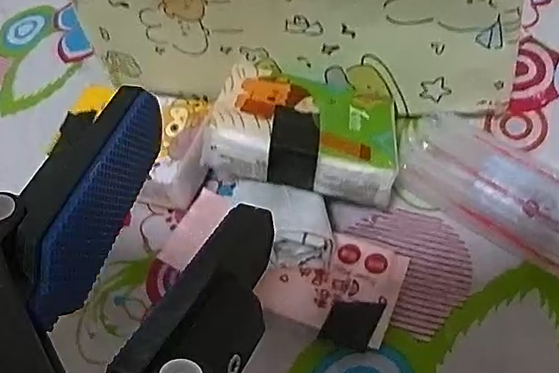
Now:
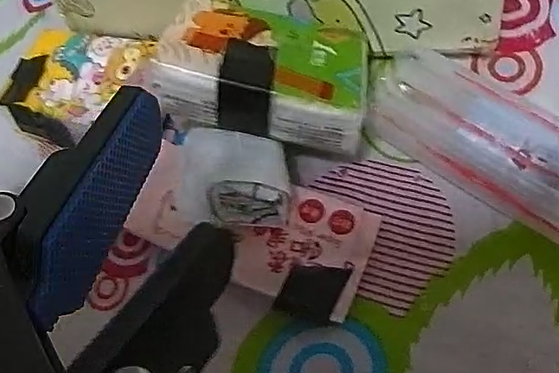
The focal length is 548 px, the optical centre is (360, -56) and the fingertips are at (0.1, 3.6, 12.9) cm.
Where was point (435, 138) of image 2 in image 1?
[455, 190]
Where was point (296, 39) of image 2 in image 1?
[334, 104]
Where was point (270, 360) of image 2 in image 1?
out of view
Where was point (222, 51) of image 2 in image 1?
[271, 117]
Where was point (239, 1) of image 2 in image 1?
[280, 68]
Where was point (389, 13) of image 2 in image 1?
[415, 81]
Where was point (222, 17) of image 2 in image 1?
[267, 84]
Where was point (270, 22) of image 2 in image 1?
[310, 89]
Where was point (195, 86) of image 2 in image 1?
[249, 148]
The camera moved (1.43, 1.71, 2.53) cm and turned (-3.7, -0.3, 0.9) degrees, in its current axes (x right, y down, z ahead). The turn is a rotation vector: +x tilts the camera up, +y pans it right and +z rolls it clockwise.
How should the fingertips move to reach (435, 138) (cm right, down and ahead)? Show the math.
Same point in image 1: (455, 190)
Lens distortion: too large to triangulate
Depth ≈ 18.8 cm
Right of the camera ≈ 2.7 cm
Down from the camera ≈ 7.0 cm
Offset = (right, down, depth) - fingertips = (2.7, 7.0, 18.8) - (0.1, 3.6, 12.9) = (2.6, 3.4, 5.9) cm
Between the fingers? no
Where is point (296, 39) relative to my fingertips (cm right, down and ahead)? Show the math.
Same point in image 1: (334, 104)
Lens distortion: small
With the camera's turn undone = (334, 104) rotated by (3.7, 0.3, -0.9) degrees = (339, 67)
Shift in x = 339 - 296 = 43 px
Pixels from centre = 339 - 360 = -21 px
Depth = (focal length · move right - pixels from centre · move ahead) / shift = (548 · 1.43 - (-21) · 2.53) / 43 = (783.64 - (-53.13)) / 43 = 836.77 / 43 = 19.5 cm
Right of the camera = (x - centre x) · depth / focal length = (296 - 360) · 19.5 / 548 = -2.3 cm
Down from the camera = (y - centre y) · depth / focal length = (39 - (-56)) · 19.5 / 548 = 3.4 cm
Offset = (right, down, depth) - fingertips = (-2.3, 3.4, 19.5) - (0.1, 3.6, 12.9) = (-2.4, -0.2, 6.6) cm
Between the fingers? no
